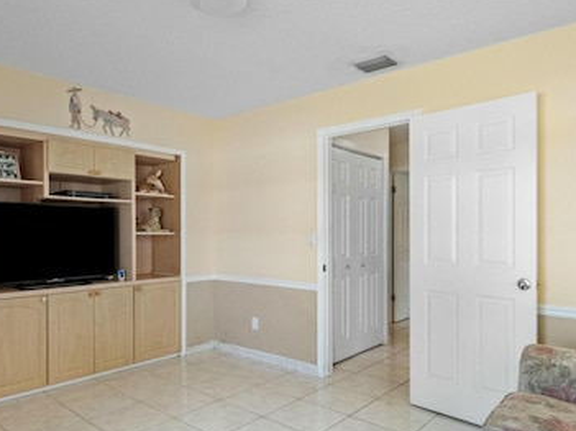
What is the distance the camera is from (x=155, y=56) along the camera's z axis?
2.91 meters

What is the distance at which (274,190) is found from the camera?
13.1ft

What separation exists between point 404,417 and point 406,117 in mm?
2088

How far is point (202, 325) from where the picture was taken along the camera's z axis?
13.9ft

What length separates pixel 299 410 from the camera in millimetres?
2839

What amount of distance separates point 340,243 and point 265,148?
3.74 ft

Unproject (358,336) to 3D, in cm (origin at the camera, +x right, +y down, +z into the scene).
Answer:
(68, 124, 426)

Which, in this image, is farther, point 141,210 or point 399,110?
point 141,210

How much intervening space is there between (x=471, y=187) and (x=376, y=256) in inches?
73.2

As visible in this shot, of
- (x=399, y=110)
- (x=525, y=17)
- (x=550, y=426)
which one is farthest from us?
(x=399, y=110)

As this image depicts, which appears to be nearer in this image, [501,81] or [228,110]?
[501,81]

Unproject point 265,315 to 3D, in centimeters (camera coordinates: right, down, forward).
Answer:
(-24, 97, 396)

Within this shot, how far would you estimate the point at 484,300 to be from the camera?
277 cm

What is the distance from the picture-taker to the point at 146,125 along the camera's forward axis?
12.8 feet

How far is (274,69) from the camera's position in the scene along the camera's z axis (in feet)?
10.6

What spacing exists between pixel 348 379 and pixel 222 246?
1.82 meters

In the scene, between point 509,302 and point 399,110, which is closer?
point 509,302

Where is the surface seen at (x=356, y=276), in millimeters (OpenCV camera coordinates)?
(652, 626, 4252)

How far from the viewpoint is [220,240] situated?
4.39m

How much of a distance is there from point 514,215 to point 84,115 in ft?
10.5

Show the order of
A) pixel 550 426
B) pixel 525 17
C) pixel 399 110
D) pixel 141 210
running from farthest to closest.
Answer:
pixel 141 210 → pixel 399 110 → pixel 525 17 → pixel 550 426

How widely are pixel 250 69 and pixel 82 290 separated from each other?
2171 millimetres

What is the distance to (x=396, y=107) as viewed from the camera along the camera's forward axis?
3314 millimetres
